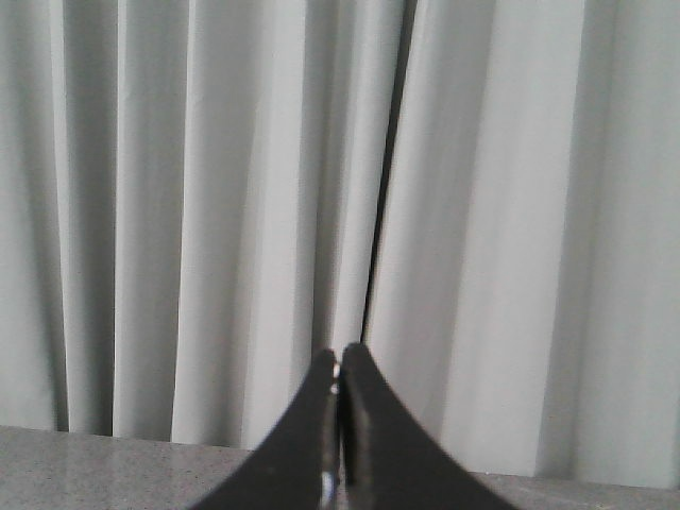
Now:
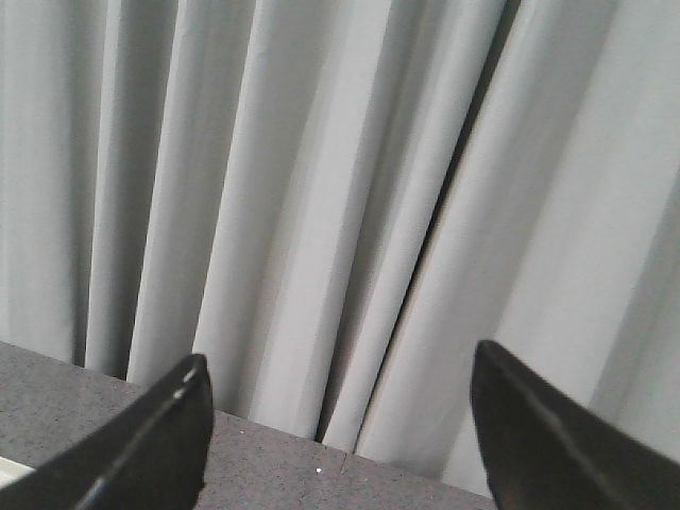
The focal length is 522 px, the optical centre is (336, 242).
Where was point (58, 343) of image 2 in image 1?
[40, 413]
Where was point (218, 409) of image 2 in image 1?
[209, 447]
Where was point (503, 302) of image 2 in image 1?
[456, 285]
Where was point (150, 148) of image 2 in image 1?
[107, 205]
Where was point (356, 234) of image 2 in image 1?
[312, 246]
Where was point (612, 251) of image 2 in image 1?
[536, 216]
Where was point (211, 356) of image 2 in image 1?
[195, 394]
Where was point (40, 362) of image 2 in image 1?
[24, 434]
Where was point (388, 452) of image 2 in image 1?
hidden
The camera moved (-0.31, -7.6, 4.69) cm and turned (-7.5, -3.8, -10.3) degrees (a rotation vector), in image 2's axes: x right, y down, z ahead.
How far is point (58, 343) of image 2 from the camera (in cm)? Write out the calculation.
In image 1: (40, 413)
Lens distortion: small
Without the rotation = (40, 413) rotated by (7.5, 3.8, 10.3) degrees = (73, 287)
Disparity in y = 287 - 343 = -56 px
Pixels from centre = 287 - 242 = 45 px
Depth = (focal length · move down - pixels from centre · move ahead) / disparity = (522 · (-7.6) - 45 · 4.69) / (-56) = (-3967.2 - 211.05) / (-56) = -4178.25 / (-56) = 74.6 cm
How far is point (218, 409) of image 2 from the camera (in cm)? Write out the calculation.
In image 1: (209, 447)
Lens distortion: small
Without the rotation = (209, 447) rotated by (7.5, 3.8, 10.3) degrees = (222, 348)
Disparity in y = 348 - 409 = -61 px
Pixels from centre = 348 - 242 = 106 px
Depth = (focal length · move down - pixels from centre · move ahead) / disparity = (522 · (-7.6) - 106 · 4.69) / (-61) = (-3967.2 - 497.14) / (-61) = -4464.34 / (-61) = 73.2 cm
